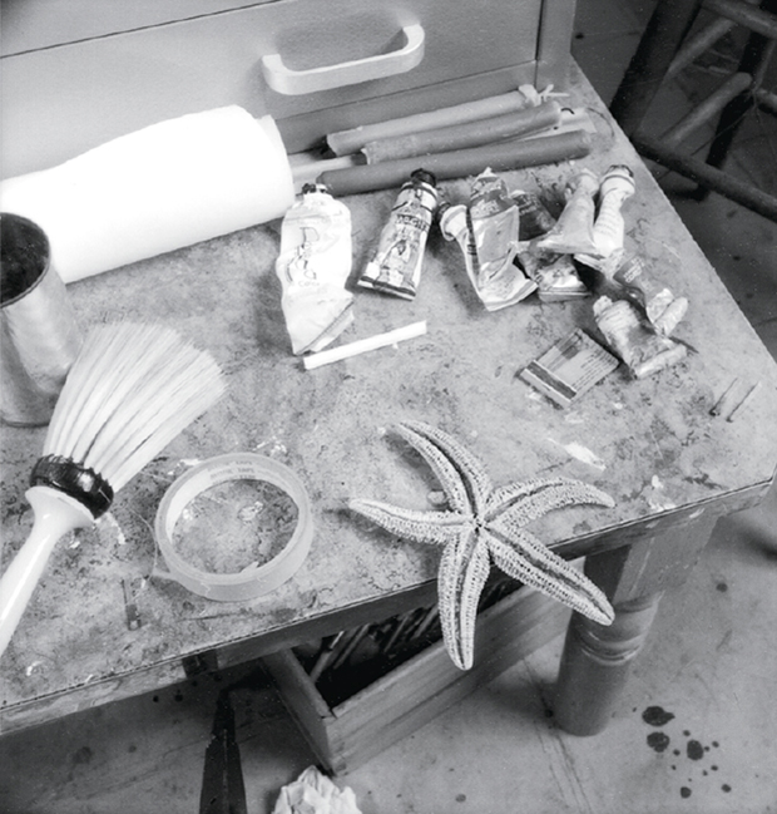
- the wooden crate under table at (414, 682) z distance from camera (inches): 49.3
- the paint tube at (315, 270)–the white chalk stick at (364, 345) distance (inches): 2.6
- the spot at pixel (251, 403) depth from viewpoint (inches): 39.4
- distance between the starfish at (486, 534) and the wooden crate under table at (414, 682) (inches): 14.7
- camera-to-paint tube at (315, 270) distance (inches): 40.5
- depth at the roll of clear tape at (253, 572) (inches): 35.2
